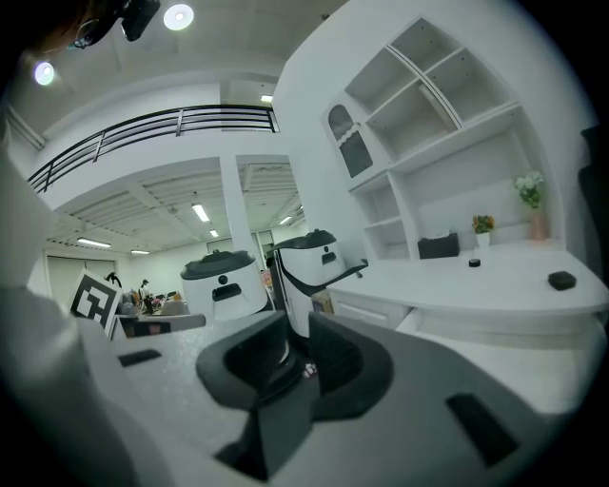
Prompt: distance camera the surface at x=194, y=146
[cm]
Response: Roughly 138 cm from the viewpoint.

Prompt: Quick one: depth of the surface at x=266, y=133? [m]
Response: About 1.87 m from the camera.

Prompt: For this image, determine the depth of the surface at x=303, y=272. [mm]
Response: 1075 mm or so.

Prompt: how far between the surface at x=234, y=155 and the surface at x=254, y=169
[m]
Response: I'd say 0.87 m.

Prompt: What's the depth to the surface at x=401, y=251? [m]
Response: 0.84 m or so.

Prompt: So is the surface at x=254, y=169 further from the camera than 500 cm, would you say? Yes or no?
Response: no

